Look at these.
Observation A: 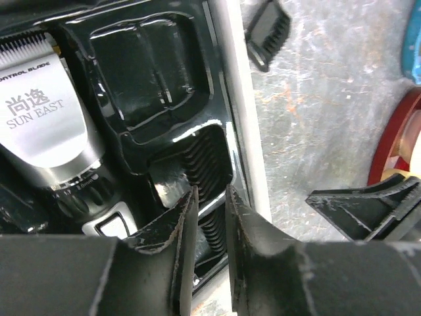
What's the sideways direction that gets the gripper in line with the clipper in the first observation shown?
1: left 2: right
1

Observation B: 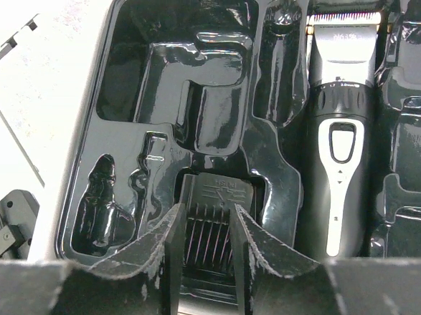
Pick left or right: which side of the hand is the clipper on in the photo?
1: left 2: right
2

